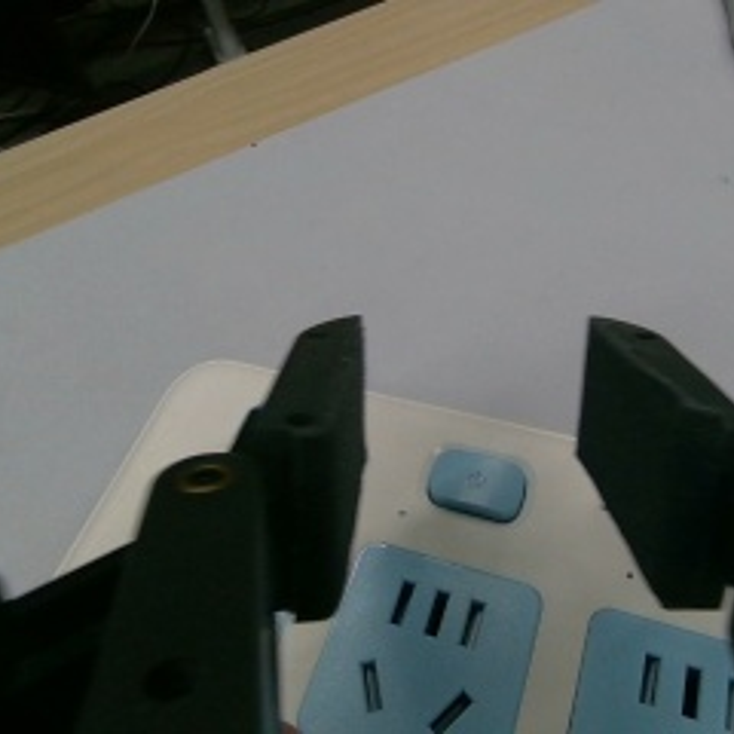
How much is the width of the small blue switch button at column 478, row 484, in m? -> ~0.013 m
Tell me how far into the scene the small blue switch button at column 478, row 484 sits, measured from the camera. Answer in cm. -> ~12.7 cm
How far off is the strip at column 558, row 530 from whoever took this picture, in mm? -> ~121 mm
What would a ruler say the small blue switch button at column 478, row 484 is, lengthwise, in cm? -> ~1.9 cm
